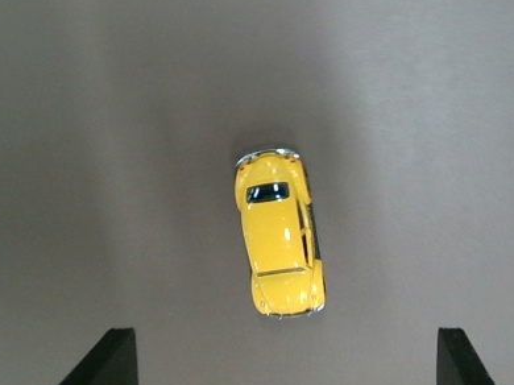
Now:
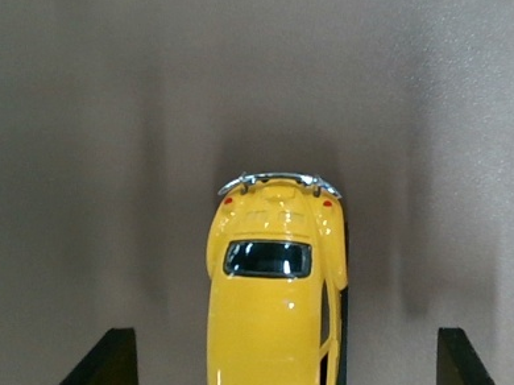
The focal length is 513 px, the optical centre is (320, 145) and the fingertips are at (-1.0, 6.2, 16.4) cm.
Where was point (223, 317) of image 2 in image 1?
[250, 225]
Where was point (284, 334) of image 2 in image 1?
[282, 228]
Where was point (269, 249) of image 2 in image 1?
[267, 188]
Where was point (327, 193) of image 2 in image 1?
[292, 156]
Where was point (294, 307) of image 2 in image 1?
[284, 215]
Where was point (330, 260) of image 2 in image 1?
[299, 189]
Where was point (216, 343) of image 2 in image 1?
[248, 239]
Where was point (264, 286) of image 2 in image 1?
[268, 207]
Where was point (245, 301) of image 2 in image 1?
[260, 216]
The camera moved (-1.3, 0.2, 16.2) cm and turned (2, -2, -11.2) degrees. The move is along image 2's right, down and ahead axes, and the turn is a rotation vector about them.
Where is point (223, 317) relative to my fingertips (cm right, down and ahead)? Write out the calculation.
In image 1: (250, 225)
Lens distortion: small
Corrected for the turn = (250, 225) rotated by (-2, 2, 11.2) degrees = (252, 229)
Disparity in y = 229 - 317 = -88 px
Pixels from centre = 229 - 145 = 84 px
Depth = (focal length * move down - pixels from centre * move ahead) / disparity = (513 * 0.2 - 84 * 16.2) / (-88) = (102.6 - 1360.8) / (-88) = -1258.2 / (-88) = 14.3 cm
Right of the camera = (x - centre x) * depth / focal length = (223 - 320) * 14.3 / 513 = -2.7 cm
Down from the camera = (y - centre y) * depth / focal length = (317 - 145) * 14.3 / 513 = 4.8 cm
From the fingertips = (right, down, depth) - fingertips = (-2.7, 4.8, 14.3) - (-1.0, 6.2, 16.4) = (-1.7, -1.4, -2.1) cm
Between the fingers? maybe
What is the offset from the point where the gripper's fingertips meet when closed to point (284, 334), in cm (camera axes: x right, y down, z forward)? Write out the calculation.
In image 1: (282, 228)
Lens distortion: small
Corrected for the turn = (282, 228) rotated by (-2, 2, 11.2) degrees = (282, 239)
Disparity in y = 239 - 334 = -95 px
Pixels from centre = 239 - 145 = 94 px
Depth = (focal length * move down - pixels from centre * move ahead) / disparity = (513 * 0.2 - 94 * 16.2) / (-95) = (102.6 - 1522.8) / (-95) = -1420.2 / (-95) = 14.9 cm
Right of the camera = (x - centre x) * depth / focal length = (284 - 320) * 14.9 / 513 = -1.0 cm
Down from the camera = (y - centre y) * depth / focal length = (334 - 145) * 14.9 / 513 = 5.5 cm
From the fingertips = (right, down, depth) - fingertips = (-1.0, 5.5, 14.9) - (-1.0, 6.2, 16.4) = (0.0, -0.7, -1.5) cm
Between the fingers? yes
